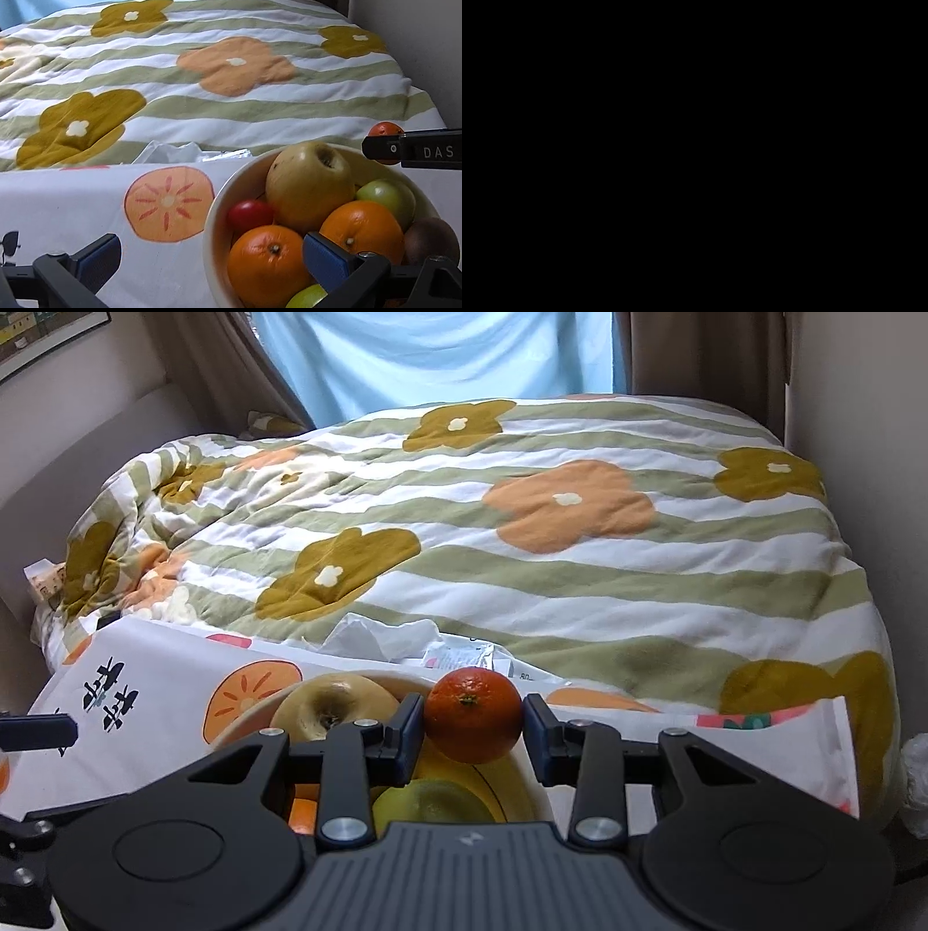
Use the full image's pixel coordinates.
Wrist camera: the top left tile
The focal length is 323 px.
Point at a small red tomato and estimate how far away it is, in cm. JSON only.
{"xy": [249, 215], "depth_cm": 23.6}
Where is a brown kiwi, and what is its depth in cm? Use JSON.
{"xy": [432, 239], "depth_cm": 18.2}
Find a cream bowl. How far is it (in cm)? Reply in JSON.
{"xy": [218, 211], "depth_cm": 23.8}
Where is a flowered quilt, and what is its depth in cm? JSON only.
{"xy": [174, 81], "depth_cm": 72.6}
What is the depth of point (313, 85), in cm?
72.3
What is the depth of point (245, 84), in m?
0.720
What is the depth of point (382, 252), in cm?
17.4
